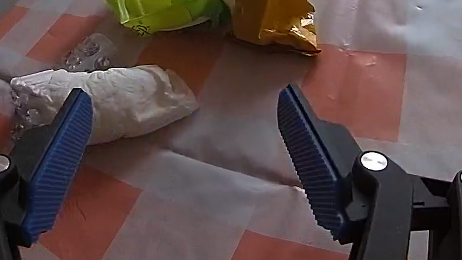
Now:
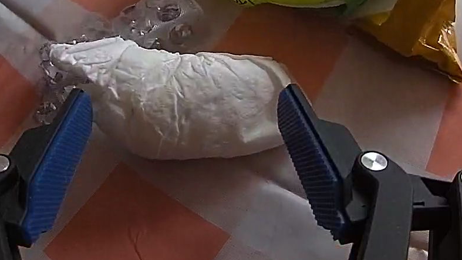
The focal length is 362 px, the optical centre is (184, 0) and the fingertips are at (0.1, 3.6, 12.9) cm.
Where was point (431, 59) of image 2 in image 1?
[285, 42]
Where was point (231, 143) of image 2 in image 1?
[129, 123]
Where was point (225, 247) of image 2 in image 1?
[139, 199]
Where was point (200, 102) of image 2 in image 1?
[103, 97]
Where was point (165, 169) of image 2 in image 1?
[94, 152]
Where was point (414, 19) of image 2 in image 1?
[258, 16]
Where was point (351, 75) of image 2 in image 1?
[227, 68]
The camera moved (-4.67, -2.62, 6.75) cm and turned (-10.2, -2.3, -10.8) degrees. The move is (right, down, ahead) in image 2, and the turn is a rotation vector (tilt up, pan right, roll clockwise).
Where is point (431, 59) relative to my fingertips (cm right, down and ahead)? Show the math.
Match in image 1: (285, 42)
Lens distortion: too large to triangulate
Estimated depth ≈ 13.0 cm
Right of the camera ≈ 10.8 cm
Down from the camera ≈ 2.6 cm
Offset = (right, down, depth) - fingertips = (10.8, 2.6, 13.0) - (0.1, 3.6, 12.9) = (10.7, -1.0, 0.1) cm
If I closed now, would that point be between the fingertips? no
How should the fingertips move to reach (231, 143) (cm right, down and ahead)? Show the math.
Match in image 1: (129, 123)
Lens distortion: too large to triangulate
Estimated depth ≈ 12.3 cm
Right of the camera ≈ 1.7 cm
Down from the camera ≈ 5.2 cm
Offset = (right, down, depth) - fingertips = (1.7, 5.2, 12.3) - (0.1, 3.6, 12.9) = (1.6, 1.6, -0.6) cm
If I closed now, would that point be between the fingertips? maybe
